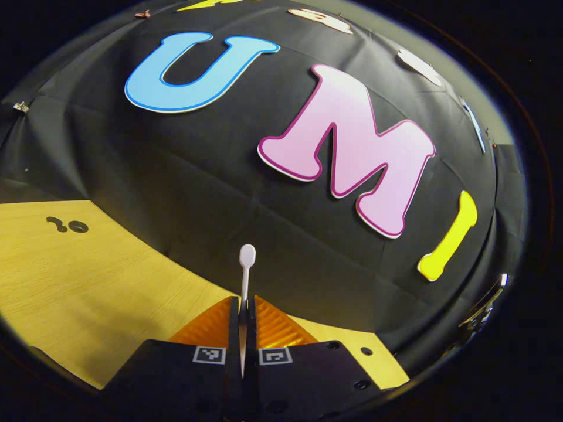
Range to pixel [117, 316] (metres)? 0.15 metres
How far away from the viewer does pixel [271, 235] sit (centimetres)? 35 centimetres
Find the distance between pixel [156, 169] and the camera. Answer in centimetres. 30 centimetres
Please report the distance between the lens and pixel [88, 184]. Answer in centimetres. 29 centimetres
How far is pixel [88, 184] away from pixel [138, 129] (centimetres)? 25 centimetres
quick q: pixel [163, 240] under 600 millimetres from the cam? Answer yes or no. yes
